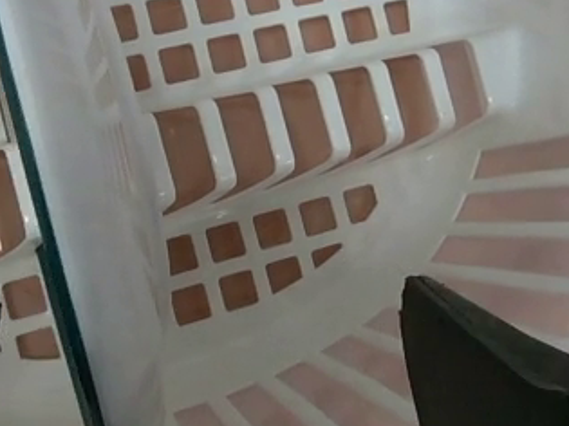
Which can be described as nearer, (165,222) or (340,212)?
(165,222)

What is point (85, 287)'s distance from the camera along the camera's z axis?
0.10 m

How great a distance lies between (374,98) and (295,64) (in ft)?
0.17

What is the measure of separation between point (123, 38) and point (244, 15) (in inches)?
2.16

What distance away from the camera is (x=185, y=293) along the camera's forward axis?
30.2 centimetres

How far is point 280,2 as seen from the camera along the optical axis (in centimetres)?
31.7

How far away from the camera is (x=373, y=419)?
9.02 inches

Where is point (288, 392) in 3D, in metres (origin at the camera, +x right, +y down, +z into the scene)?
(0.001, 0.066, 0.264)

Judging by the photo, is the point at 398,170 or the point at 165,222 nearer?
the point at 165,222

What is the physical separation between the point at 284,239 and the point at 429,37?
116 millimetres

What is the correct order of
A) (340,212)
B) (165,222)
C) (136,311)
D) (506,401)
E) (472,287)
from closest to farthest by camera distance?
(506,401)
(136,311)
(472,287)
(165,222)
(340,212)

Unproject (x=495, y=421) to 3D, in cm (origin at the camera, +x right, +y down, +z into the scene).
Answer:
(2.9, 2.9, 10.1)

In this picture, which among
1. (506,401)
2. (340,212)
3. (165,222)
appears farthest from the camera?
(340,212)

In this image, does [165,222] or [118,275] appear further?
[165,222]

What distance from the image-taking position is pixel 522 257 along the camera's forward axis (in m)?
0.26

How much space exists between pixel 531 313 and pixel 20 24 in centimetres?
18.8

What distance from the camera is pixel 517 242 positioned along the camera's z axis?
0.873ft

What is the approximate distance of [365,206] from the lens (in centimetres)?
32.7

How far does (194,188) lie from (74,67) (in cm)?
15.9

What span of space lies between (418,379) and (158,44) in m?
0.20

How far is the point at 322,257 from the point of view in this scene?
320mm

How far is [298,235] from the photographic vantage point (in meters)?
0.32

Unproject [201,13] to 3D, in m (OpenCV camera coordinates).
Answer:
(-0.037, -0.087, 0.306)
